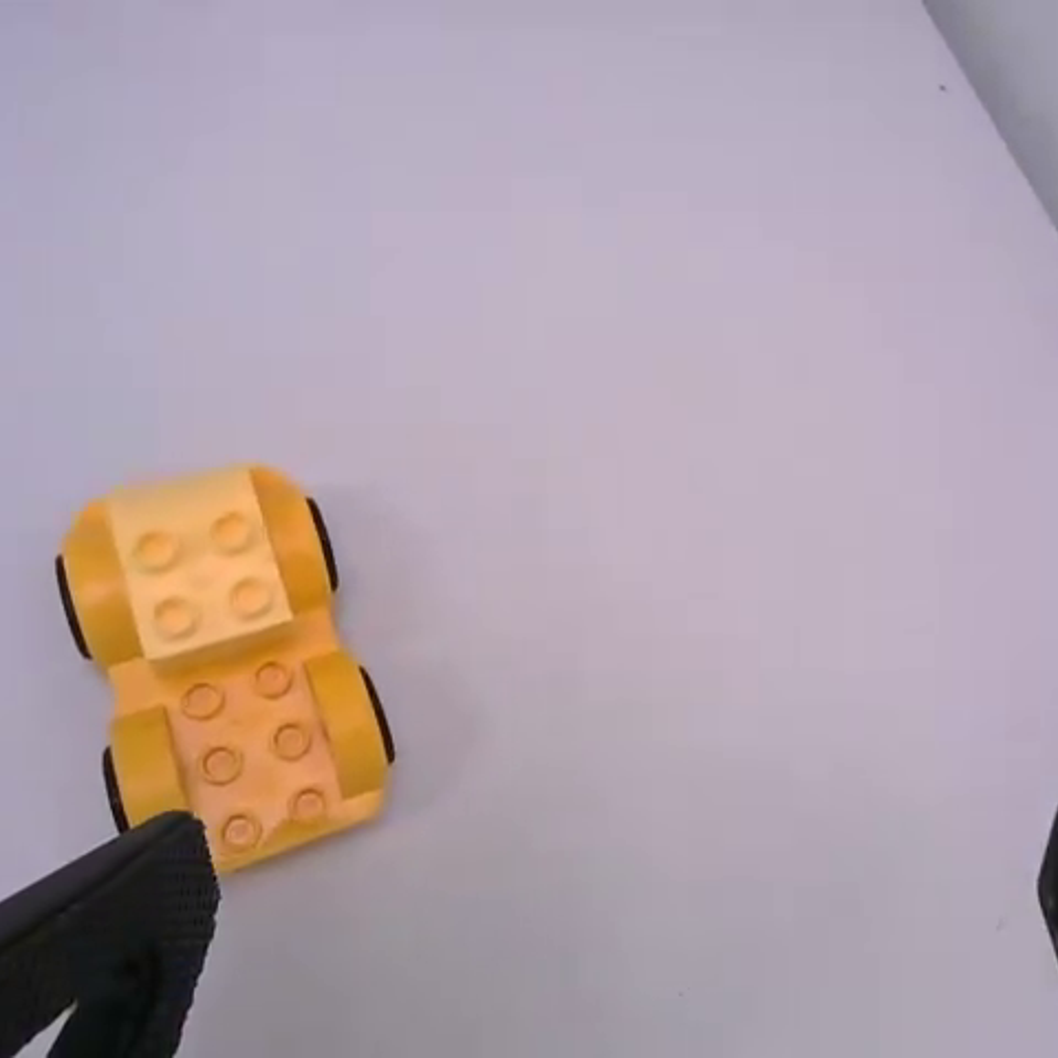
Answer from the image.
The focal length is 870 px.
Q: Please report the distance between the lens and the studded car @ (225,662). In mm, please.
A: 204 millimetres from the camera.
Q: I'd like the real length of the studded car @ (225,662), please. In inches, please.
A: It's 3.6 inches long.
